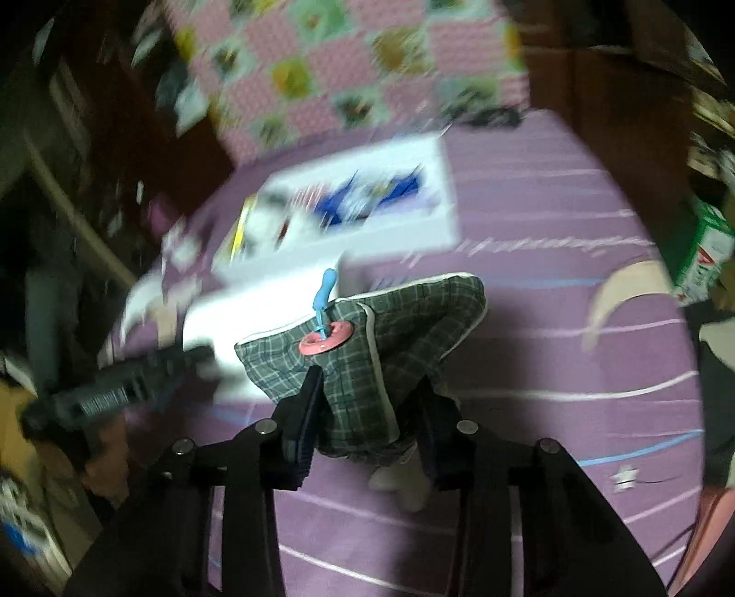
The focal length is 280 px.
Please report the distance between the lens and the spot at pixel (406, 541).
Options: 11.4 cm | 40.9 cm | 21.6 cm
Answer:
11.4 cm
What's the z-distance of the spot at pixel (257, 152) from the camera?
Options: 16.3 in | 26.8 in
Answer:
26.8 in
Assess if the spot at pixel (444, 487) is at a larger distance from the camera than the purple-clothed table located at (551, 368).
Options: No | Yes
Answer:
No
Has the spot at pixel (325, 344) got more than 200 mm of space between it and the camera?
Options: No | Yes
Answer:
No
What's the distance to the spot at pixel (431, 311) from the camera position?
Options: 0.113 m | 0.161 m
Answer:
0.113 m
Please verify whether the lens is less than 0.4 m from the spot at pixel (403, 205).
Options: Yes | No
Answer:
Yes
